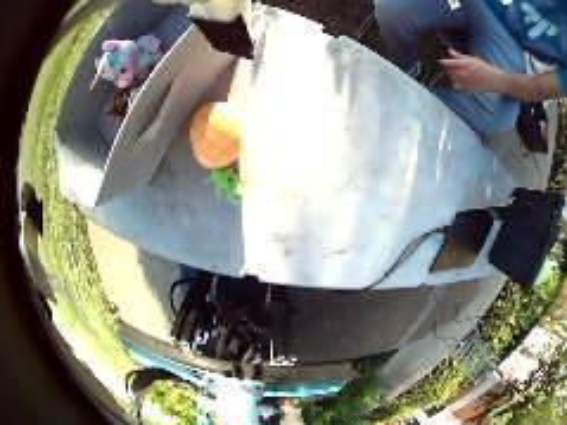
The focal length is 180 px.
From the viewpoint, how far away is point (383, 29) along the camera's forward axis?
0.292 metres

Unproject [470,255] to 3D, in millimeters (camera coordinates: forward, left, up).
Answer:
(478, -757, -224)

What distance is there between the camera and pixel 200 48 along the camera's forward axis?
0.835 ft

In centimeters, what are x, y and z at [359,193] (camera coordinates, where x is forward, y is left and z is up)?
(36.9, -16.6, 3.9)

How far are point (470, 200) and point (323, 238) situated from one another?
1.793ft

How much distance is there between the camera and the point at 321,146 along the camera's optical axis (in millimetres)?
331

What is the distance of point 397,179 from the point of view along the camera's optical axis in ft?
1.180

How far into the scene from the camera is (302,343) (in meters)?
1.387

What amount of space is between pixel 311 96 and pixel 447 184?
455 millimetres

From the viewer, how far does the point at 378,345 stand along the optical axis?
1.548m

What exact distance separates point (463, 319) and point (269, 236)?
3.771 meters

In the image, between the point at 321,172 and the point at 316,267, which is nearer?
the point at 321,172

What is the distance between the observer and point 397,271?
48.0 cm

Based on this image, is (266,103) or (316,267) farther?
(316,267)

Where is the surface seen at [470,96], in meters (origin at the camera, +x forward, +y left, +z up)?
(0.256, -0.533, 0.339)

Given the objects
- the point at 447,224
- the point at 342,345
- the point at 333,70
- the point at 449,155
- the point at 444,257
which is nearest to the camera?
the point at 333,70

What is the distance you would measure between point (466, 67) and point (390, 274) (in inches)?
24.27

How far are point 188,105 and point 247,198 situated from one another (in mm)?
214

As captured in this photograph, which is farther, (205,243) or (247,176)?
(205,243)

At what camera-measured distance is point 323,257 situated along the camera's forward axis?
1.421ft

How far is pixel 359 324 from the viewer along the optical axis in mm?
1339

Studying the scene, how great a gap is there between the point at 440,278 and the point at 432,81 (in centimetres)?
104.0

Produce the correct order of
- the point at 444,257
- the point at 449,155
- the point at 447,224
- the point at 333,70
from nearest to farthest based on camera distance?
the point at 333,70 < the point at 449,155 < the point at 447,224 < the point at 444,257
